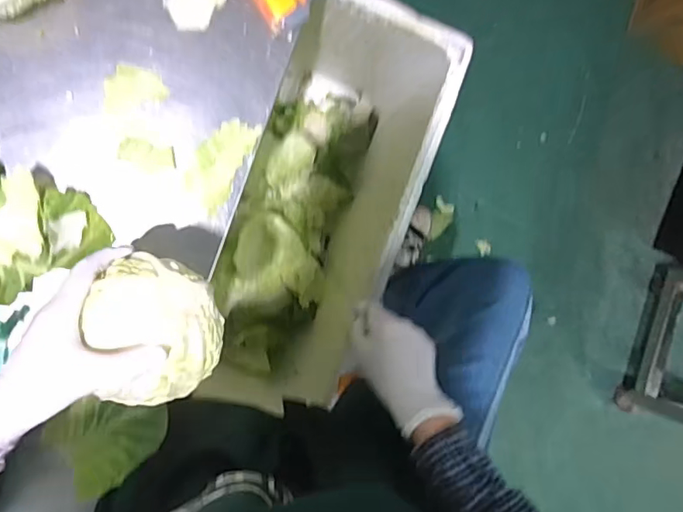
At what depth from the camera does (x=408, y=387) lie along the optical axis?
1.730ft

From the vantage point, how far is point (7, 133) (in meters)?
0.51

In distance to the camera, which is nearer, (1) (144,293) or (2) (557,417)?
(1) (144,293)

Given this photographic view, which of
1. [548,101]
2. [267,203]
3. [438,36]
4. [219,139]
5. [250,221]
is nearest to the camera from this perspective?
[219,139]

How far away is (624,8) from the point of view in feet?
5.66

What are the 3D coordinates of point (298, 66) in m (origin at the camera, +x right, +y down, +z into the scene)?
(-0.092, -0.381, 1.054)

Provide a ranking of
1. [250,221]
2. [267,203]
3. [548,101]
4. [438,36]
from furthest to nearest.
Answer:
[548,101] → [267,203] → [250,221] → [438,36]

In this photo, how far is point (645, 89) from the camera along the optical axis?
1769 mm

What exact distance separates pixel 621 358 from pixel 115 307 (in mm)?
1774

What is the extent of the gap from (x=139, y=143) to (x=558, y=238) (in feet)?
4.58

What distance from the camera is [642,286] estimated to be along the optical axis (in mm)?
1791

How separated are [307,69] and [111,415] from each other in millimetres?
774

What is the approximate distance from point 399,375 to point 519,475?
137.0 centimetres

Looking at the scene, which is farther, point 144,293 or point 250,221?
point 250,221

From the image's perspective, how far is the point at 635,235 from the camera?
1.84 m

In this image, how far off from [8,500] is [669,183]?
195.7cm

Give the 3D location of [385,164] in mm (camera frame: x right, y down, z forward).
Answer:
(73, -162, 949)

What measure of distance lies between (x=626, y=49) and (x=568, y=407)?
1131 mm

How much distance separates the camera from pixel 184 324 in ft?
1.23

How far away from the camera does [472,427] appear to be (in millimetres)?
622

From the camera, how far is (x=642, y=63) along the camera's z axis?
1.75 m

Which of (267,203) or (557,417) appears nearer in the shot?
(267,203)

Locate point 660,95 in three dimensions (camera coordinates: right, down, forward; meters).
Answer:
(0.977, -0.499, 1.762)
